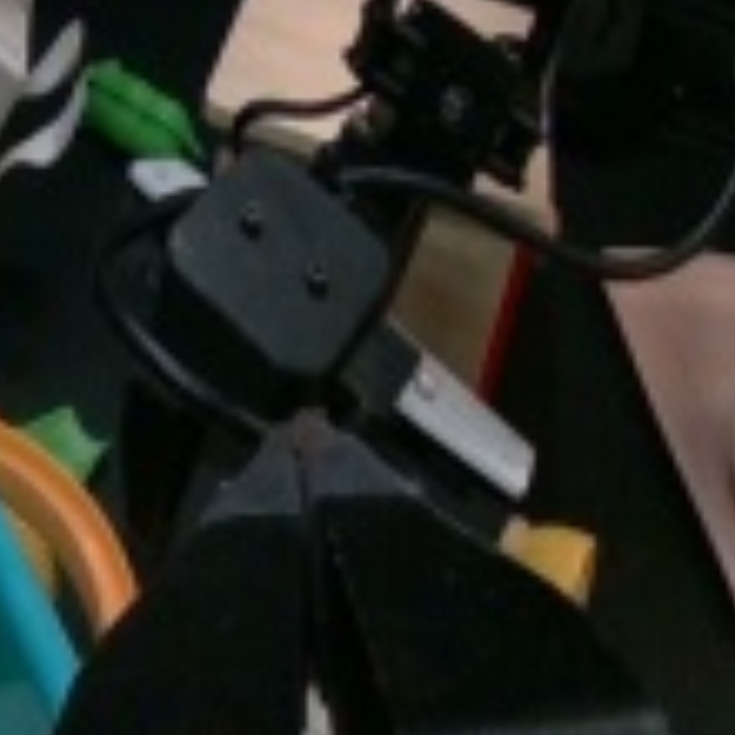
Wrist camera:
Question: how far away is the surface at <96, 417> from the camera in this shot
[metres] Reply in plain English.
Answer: In this image, the depth of the surface at <96, 417> is roughly 0.467 metres.

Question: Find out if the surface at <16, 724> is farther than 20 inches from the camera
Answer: no

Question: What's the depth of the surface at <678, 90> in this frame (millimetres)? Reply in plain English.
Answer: The surface at <678, 90> has a depth from the camera of 753 millimetres.

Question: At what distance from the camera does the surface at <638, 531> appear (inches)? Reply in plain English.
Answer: The camera sees the surface at <638, 531> at a depth of 19.5 inches.

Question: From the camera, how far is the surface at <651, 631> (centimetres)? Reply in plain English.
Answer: The surface at <651, 631> is at a depth of 46.0 centimetres.

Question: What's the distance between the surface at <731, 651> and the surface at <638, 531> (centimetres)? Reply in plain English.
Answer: The surface at <731, 651> and the surface at <638, 531> are 5.7 centimetres apart.

